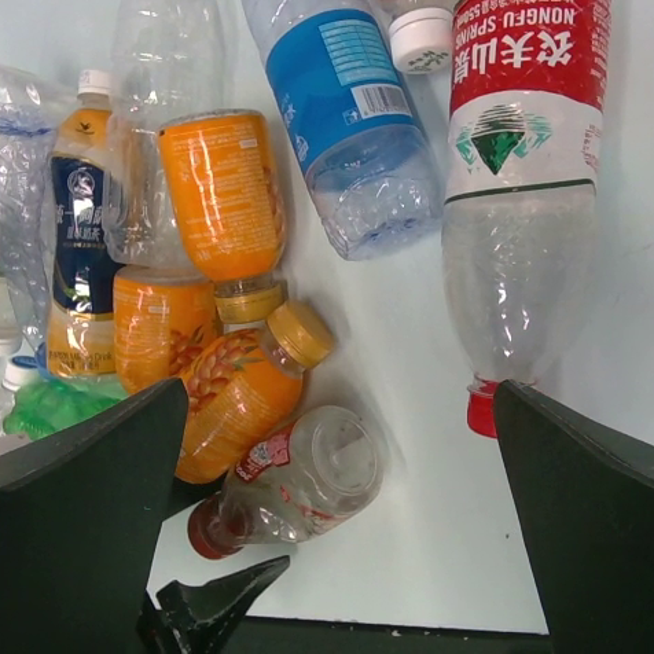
real length of the orange bottle at (219, 160)?
~0.105 meters

How much is the width of the orange bottle at (219, 160)?
~0.060 meters

how far is the orange bottle at (219, 160) from the red-and-white label at (531, 52) in real life
~0.162 meters

What is the depth value of the orange bottle at (219, 160)?
~0.285 meters

How far into the scene is the red-and-white label at (531, 52), counting from the camera?
~0.198 meters

